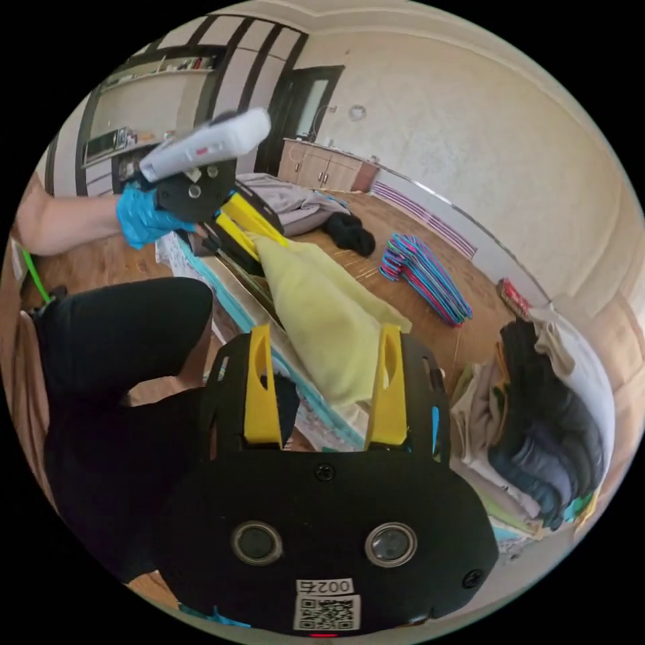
Depth to the surface at column 313, row 433, please. Answer in centimetres. Roughly is fine. -> 43cm
In this picture, how far from the camera is the surface at column 432, row 306, in centimetres? Roughly is fine. -> 64cm
Which is nearer in depth, the surface at column 487, row 261 or the surface at column 392, row 289? -> The surface at column 392, row 289
farther from camera: the surface at column 326, row 205 or the surface at column 276, row 189? -> The surface at column 276, row 189
Check: the surface at column 322, row 205 nearer than 36cm to camera? -> No
